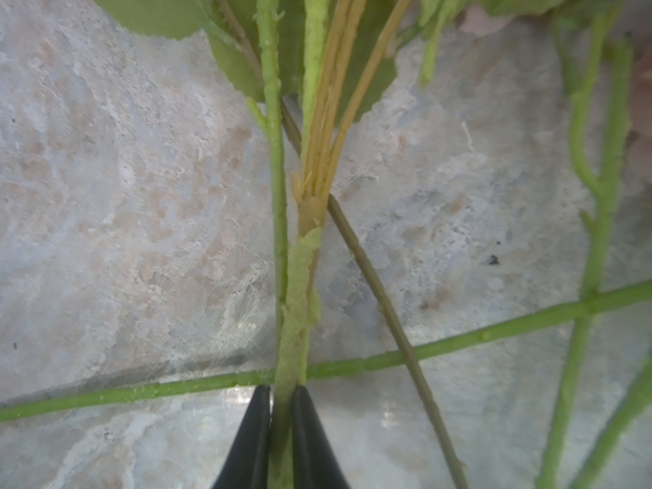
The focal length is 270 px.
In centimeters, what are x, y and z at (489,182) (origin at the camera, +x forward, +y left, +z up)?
(11.3, -5.9, 2.1)

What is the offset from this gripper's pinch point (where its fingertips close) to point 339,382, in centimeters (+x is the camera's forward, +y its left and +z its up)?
(2.2, -2.2, -0.3)

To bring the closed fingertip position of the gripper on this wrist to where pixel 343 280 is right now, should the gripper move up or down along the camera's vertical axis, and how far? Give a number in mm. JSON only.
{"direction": "up", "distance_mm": 37}

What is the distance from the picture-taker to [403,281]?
0.374ft

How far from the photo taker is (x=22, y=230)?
0.351 ft

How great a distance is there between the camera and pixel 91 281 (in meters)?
0.109

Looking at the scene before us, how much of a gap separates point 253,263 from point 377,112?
0.245ft

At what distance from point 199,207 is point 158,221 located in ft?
0.064

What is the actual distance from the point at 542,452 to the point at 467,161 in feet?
0.348

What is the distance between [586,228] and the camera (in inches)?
4.53

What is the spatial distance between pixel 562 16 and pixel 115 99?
17.0 centimetres

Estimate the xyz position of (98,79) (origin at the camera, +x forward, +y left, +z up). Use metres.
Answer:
(0.106, 0.101, 0.069)

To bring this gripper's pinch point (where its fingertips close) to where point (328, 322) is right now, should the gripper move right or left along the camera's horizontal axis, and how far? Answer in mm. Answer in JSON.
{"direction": "right", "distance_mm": 17}

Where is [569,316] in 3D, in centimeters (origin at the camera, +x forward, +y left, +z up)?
(11.6, -8.6, -2.5)

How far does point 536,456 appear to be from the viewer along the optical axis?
0.118 m

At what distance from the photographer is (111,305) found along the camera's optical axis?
0.110m

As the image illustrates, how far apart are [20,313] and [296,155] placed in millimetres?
149

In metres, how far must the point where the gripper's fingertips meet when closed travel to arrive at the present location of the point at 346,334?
0.036

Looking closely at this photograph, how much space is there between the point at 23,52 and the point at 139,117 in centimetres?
6.5

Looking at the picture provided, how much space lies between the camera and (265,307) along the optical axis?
0.370ft

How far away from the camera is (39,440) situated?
11.2 centimetres

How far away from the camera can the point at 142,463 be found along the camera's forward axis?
114 millimetres
